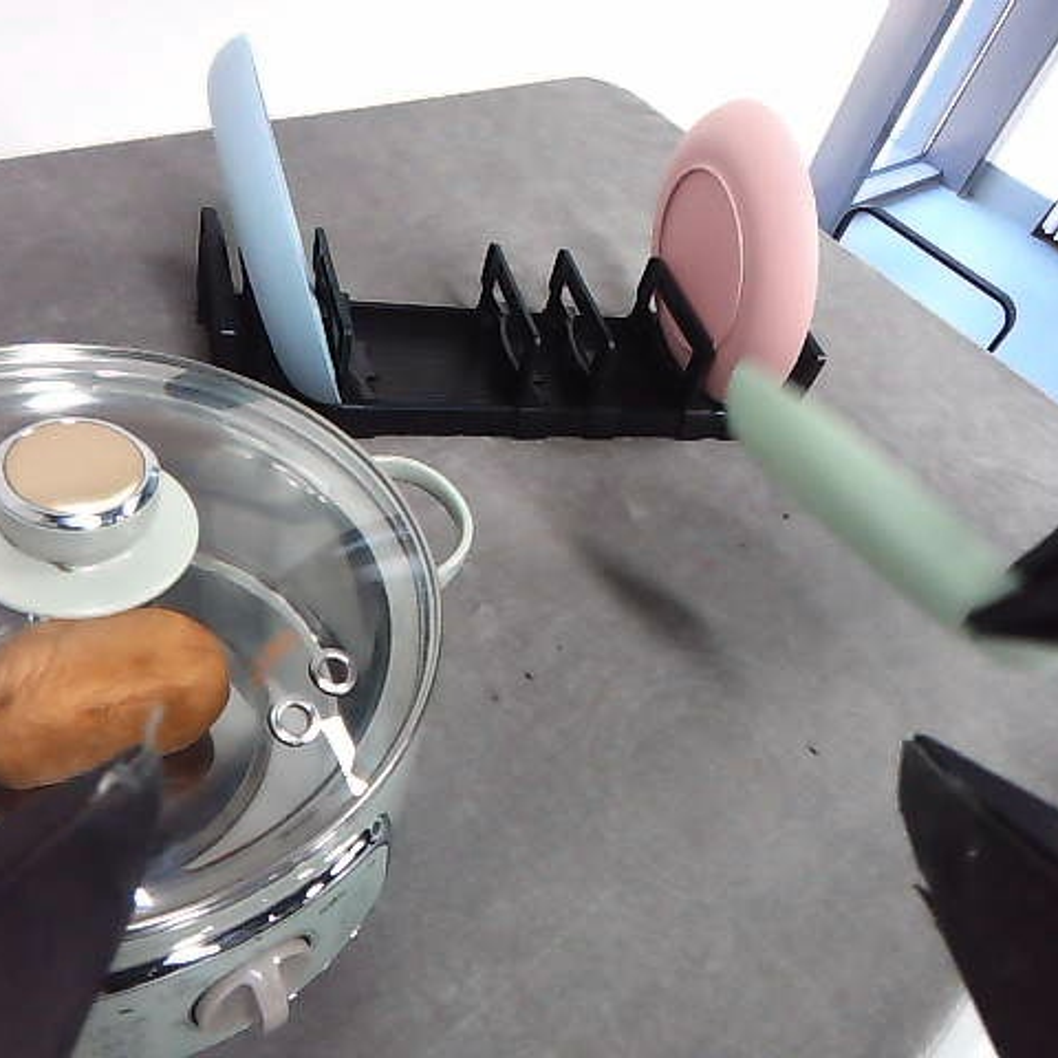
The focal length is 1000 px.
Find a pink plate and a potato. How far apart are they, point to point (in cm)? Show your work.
Pink plate: pixel (732, 230), depth ~ 61.8 cm
Potato: pixel (67, 693), depth ~ 35.6 cm
Difference across the image ~ 37.4 cm
Depth difference = 61.8 - 35.6 = 26.2 cm
Distance = sqrt(difference across the image**2 + depth difference**2) = sqrt(37.4**2 + 26.2**2) = 45.7 cm
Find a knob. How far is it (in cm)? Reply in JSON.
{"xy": [254, 992], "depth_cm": 30.6}
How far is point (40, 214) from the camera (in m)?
0.689
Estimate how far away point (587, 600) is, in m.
0.589
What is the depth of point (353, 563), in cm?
41.5
